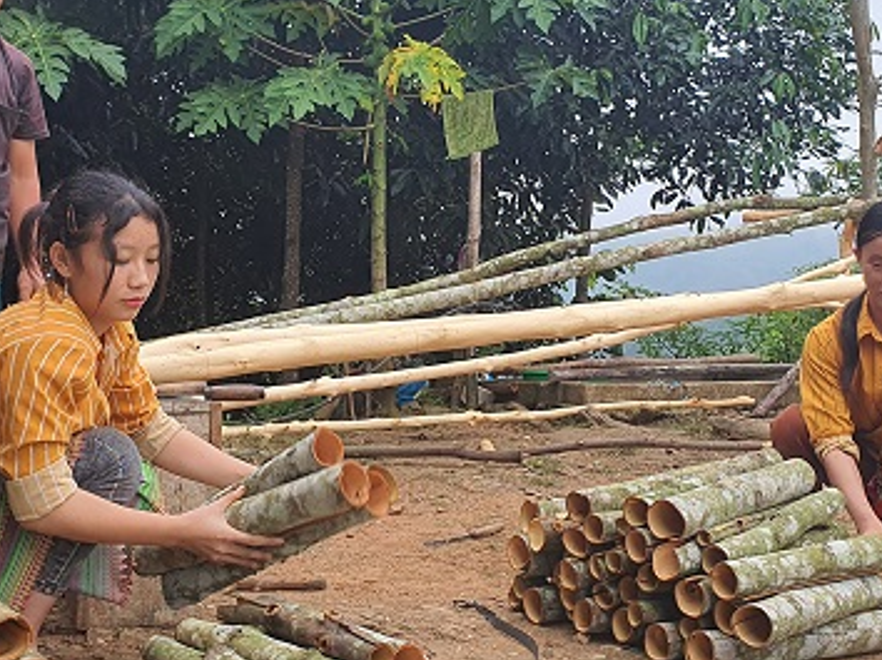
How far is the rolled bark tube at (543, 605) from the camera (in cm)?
452.7
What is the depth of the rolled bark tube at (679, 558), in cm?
410.5
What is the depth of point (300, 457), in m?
2.971
